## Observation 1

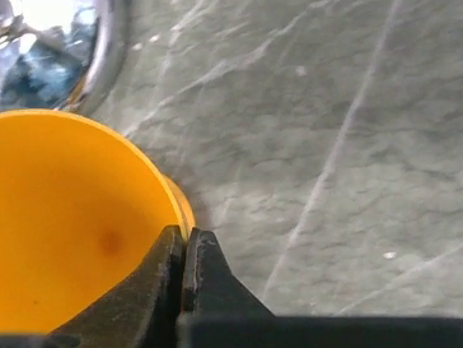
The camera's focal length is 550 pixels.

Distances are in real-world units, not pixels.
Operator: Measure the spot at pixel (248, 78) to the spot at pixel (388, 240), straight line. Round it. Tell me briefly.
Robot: Straight line: 0.11m.
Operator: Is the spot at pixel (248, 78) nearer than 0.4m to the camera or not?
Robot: Yes.
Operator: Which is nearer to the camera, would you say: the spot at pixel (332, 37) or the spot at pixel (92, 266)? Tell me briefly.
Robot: Going with the spot at pixel (92, 266).
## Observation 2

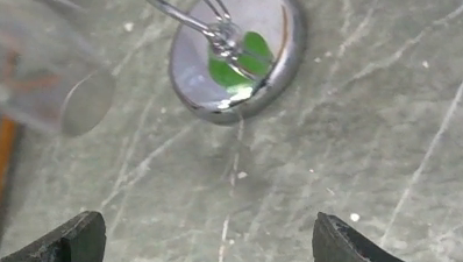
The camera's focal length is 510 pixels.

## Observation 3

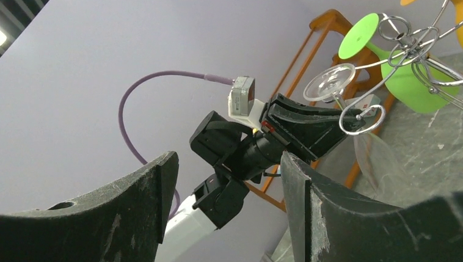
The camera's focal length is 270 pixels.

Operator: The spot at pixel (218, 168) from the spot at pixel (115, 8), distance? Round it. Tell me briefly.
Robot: Best guess: 0.54m.
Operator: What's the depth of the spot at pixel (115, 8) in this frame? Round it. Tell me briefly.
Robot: Roughly 0.68m from the viewpoint.
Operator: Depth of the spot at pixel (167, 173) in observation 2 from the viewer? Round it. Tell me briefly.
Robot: 0.50m.
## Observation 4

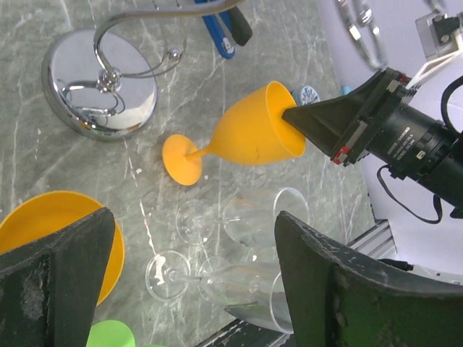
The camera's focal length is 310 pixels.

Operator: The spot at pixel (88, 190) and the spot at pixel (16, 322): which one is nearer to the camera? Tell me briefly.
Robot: Looks like the spot at pixel (16, 322).
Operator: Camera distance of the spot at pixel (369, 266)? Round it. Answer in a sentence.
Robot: It's roughly 0.08m from the lens.
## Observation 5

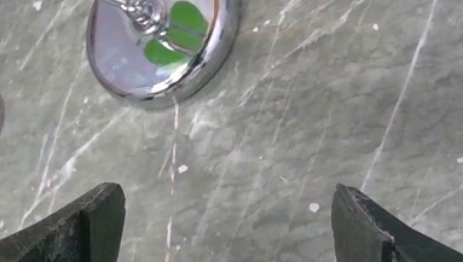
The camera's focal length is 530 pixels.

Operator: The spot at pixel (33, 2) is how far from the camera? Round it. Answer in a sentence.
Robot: I'd estimate 0.54m.
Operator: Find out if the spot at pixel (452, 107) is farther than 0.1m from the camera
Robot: Yes.
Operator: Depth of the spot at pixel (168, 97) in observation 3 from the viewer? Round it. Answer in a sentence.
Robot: I'd estimate 0.72m.
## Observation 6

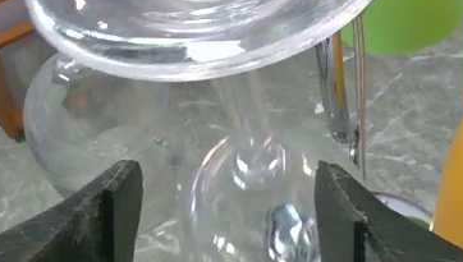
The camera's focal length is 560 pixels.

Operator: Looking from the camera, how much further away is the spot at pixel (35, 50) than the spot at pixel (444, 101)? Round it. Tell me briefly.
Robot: Something like 0.19m.
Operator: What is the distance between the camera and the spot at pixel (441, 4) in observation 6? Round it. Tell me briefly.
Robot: Around 0.29m.
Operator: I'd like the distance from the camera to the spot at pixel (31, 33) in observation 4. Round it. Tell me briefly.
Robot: 0.35m from the camera.
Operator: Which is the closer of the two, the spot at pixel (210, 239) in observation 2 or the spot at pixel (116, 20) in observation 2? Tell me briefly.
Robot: Looks like the spot at pixel (210, 239) in observation 2.
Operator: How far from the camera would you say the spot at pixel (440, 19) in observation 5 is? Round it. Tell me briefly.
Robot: Roughly 0.34m from the viewpoint.
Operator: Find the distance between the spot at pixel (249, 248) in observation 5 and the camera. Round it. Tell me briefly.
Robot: Depth: 0.37m.
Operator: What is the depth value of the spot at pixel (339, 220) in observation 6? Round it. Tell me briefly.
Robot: Approximately 0.12m.
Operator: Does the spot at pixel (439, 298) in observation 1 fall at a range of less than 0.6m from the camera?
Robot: Yes.
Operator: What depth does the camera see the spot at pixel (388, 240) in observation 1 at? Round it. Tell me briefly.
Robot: Approximately 0.29m.
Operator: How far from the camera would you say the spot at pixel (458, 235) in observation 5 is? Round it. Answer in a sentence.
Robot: It's roughly 0.30m from the lens.
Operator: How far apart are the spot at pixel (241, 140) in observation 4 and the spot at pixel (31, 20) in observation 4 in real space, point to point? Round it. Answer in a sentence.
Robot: That's roughly 0.29m.
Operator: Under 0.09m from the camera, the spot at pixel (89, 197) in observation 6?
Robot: No.
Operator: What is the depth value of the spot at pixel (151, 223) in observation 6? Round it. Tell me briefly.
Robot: 0.49m, roughly.
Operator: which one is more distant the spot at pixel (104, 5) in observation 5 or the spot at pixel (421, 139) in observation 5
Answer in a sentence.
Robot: That would be the spot at pixel (104, 5) in observation 5.
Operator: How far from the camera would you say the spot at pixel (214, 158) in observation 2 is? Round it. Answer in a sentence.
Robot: It's roughly 0.48m from the lens.
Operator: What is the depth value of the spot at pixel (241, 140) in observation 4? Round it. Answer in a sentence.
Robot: I'd say 0.34m.
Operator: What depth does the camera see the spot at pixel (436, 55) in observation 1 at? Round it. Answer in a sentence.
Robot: I'd estimate 0.29m.
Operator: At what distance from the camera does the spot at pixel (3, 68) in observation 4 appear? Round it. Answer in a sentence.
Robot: I'd say 0.32m.
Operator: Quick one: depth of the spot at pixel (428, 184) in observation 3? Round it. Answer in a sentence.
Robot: The spot at pixel (428, 184) in observation 3 sits about 0.51m away.
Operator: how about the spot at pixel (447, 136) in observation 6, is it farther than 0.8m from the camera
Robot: No.
